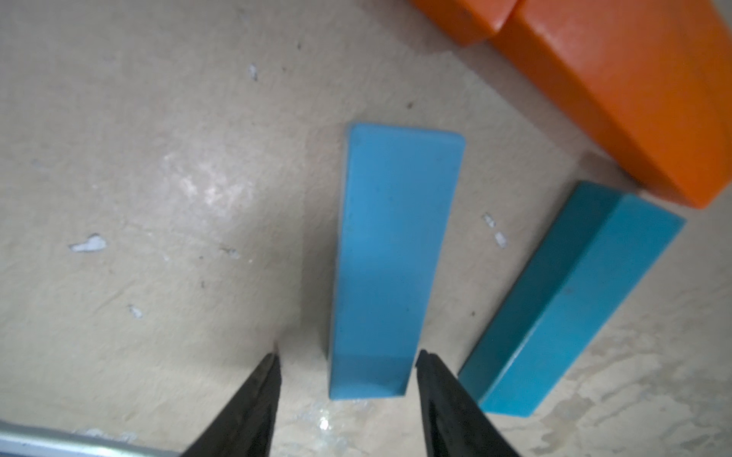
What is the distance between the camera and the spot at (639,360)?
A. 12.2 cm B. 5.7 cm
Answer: A. 12.2 cm
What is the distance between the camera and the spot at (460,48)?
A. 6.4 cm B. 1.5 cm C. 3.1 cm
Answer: A. 6.4 cm
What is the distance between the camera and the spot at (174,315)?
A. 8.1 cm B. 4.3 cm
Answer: A. 8.1 cm
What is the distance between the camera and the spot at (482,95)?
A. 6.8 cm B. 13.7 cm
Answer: A. 6.8 cm
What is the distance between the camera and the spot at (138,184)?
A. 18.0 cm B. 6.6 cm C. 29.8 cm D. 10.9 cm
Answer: B. 6.6 cm
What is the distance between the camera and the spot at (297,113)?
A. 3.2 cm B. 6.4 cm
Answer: B. 6.4 cm
